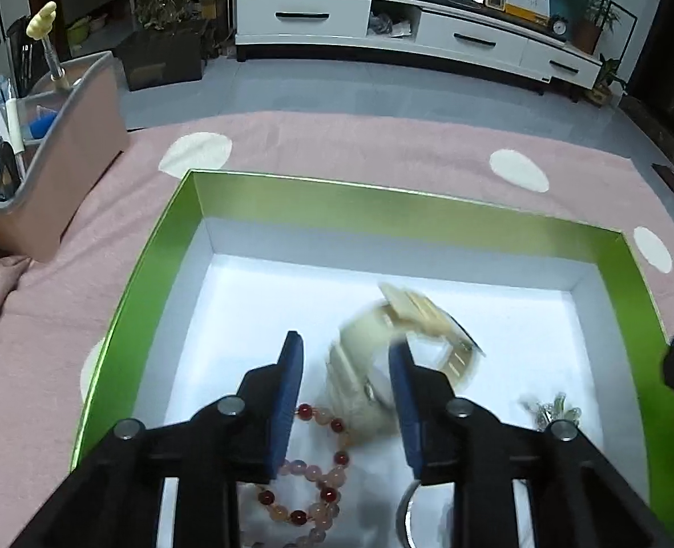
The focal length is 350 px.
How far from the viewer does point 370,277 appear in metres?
0.227

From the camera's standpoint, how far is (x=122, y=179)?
0.872 feet

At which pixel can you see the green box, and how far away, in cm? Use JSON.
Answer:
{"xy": [139, 289], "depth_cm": 13.5}

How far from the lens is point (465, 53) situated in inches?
55.15

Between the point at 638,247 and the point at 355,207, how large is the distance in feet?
1.105

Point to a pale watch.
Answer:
(391, 339)

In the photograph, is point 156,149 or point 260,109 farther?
point 260,109

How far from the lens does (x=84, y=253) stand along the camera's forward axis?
0.218 meters

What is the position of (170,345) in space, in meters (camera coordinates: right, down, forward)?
(-0.088, 0.039, 0.169)

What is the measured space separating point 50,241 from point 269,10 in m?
1.487

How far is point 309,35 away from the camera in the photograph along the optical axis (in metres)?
1.314

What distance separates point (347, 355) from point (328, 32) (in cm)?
161.7

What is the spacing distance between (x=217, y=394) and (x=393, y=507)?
11.0cm

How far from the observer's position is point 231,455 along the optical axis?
0.068m

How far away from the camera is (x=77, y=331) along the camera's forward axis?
0.184 metres

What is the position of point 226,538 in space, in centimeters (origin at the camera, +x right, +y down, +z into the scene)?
(-1.8, 4.3, 4.3)

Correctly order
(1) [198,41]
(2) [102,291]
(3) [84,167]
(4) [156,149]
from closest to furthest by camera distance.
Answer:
(2) [102,291] < (3) [84,167] < (4) [156,149] < (1) [198,41]

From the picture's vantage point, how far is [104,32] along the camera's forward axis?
6.283ft

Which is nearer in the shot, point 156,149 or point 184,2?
point 156,149
